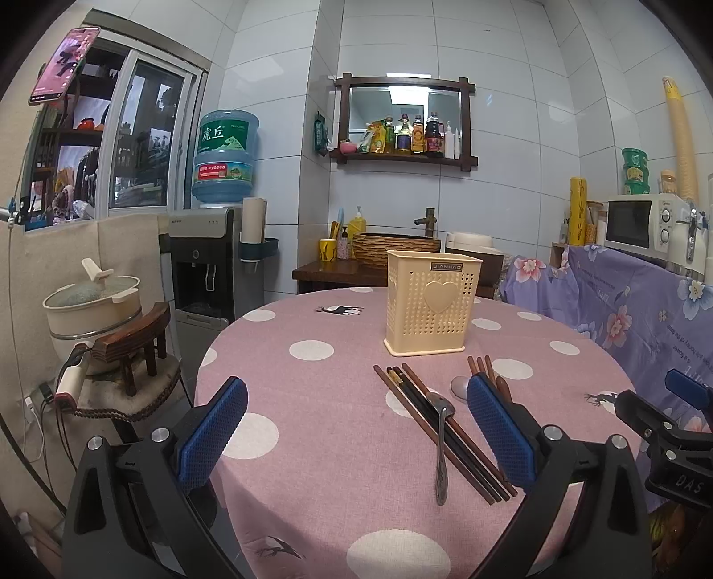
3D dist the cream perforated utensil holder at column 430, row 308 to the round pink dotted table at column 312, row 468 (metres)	0.280
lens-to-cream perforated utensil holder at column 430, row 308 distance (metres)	0.400
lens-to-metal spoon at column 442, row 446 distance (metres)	0.228
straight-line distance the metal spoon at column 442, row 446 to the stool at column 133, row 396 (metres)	0.547
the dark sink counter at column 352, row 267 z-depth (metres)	1.149
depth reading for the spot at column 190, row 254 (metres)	0.904
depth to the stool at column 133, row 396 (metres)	0.379
